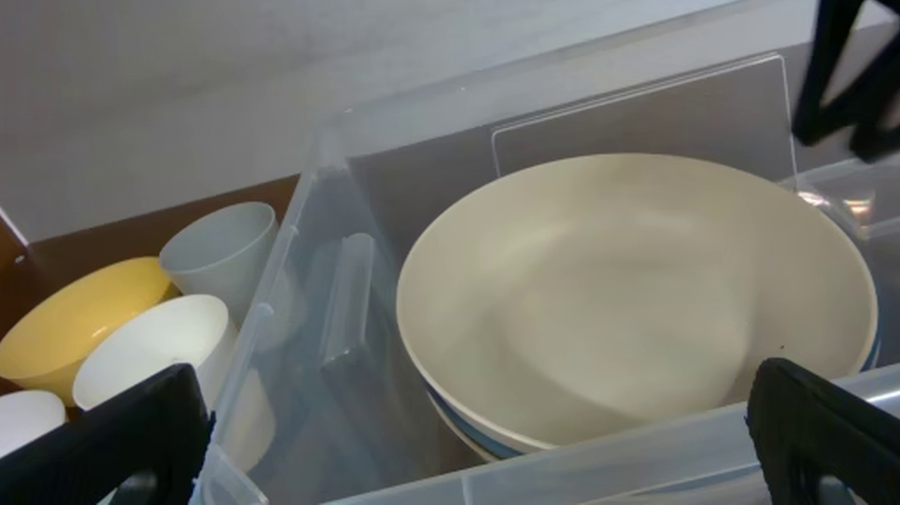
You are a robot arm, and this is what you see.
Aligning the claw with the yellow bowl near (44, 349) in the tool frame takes 31.4 centimeters to the left and 20.6 centimeters down.
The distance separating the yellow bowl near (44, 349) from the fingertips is 44.5 centimeters.
